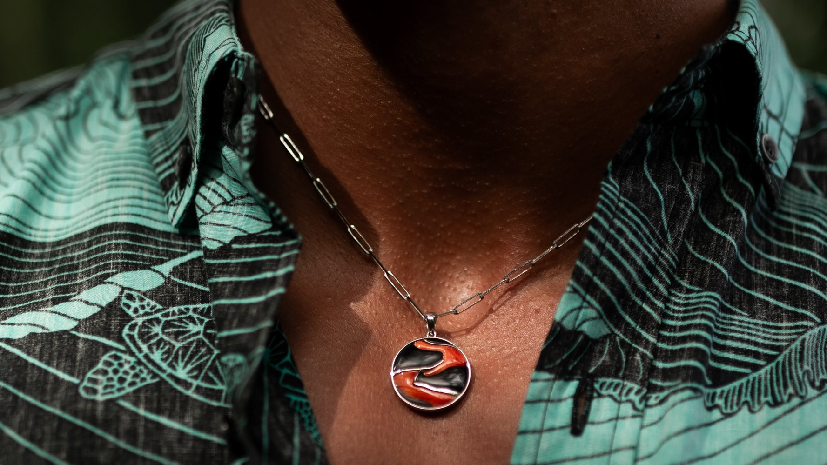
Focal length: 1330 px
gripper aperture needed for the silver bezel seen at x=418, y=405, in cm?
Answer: It measures about 2.1 cm.
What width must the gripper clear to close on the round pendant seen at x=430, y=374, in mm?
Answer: Around 20 mm across.
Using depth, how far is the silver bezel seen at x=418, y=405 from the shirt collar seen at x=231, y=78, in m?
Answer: Somewhere around 0.096 m.
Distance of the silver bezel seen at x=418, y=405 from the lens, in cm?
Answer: I'd say 33.7 cm.
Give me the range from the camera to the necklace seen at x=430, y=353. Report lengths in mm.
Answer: The depth is 345 mm.
